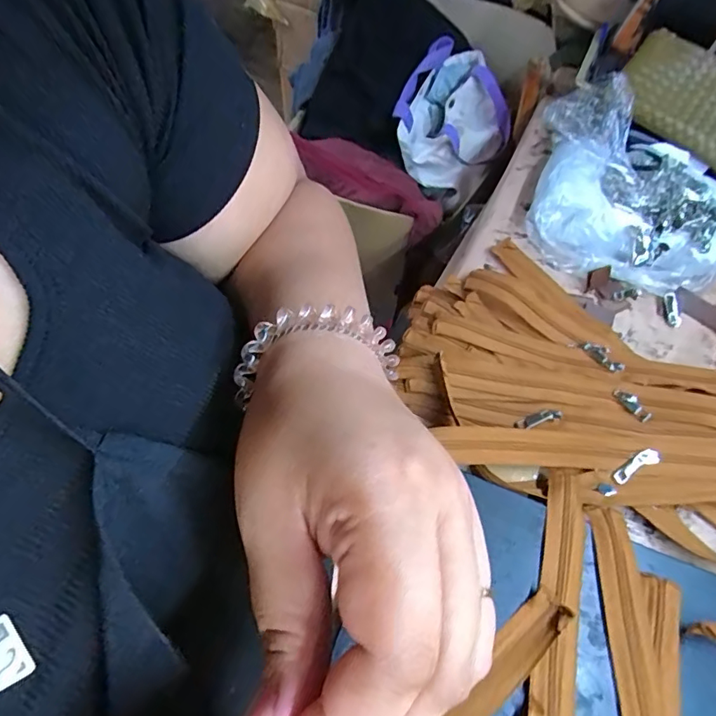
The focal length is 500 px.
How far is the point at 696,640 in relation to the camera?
34.5 cm

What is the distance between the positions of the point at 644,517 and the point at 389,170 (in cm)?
56.1

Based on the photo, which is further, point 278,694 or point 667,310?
point 667,310

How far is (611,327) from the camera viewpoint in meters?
0.496

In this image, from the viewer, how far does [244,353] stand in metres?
0.200

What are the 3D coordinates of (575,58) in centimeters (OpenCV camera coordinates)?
(31.6, -43.6, 72.4)

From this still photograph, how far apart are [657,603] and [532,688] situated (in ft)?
0.363

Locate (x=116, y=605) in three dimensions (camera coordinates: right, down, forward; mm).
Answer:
(-75, 77, 154)

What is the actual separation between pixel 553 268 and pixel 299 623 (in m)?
0.497

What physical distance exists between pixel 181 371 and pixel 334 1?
90.3cm

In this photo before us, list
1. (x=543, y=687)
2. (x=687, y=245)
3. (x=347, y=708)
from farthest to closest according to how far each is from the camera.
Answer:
(x=687, y=245)
(x=543, y=687)
(x=347, y=708)

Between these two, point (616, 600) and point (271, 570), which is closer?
point (271, 570)

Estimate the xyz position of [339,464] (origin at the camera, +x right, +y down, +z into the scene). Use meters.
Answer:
(-0.005, 0.030, 0.139)

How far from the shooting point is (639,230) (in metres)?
0.514

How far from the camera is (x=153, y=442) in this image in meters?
0.178

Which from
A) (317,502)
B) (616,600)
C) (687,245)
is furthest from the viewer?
(687,245)

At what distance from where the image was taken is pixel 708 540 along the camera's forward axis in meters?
0.406

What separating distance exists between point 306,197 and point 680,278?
0.420 m

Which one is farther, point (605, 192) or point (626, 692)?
point (605, 192)

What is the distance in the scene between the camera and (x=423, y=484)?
13.8cm

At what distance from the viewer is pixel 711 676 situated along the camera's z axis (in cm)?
33.5

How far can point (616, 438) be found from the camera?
1.389ft

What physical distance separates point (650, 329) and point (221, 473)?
1.546 ft
